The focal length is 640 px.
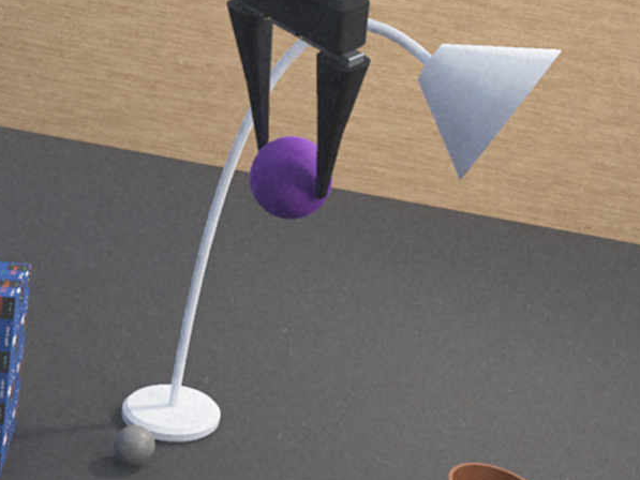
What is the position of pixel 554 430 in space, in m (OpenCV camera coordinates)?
(0.335, 0.271, 0.919)

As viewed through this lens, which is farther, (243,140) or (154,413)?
(154,413)

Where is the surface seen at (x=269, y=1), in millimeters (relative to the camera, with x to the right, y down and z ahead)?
(-33, -155, 417)

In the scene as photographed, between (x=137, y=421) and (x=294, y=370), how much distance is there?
29.9cm

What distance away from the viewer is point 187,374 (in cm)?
86.5

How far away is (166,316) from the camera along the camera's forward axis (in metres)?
1.059

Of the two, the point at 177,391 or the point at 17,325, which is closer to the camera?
the point at 17,325

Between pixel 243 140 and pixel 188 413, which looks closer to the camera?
pixel 243 140

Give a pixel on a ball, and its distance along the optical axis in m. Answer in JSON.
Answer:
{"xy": [134, 446], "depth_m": 0.624}

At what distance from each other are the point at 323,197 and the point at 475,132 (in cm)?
15.9

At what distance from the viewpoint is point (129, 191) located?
2.077 meters

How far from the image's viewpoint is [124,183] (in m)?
2.197

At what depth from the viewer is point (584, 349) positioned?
1.329 m

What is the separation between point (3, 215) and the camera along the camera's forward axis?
4.865 ft

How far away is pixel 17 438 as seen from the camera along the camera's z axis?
0.649 meters

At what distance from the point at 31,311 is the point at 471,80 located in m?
0.746

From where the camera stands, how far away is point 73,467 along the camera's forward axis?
620mm

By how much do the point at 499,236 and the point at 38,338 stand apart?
2.110 meters
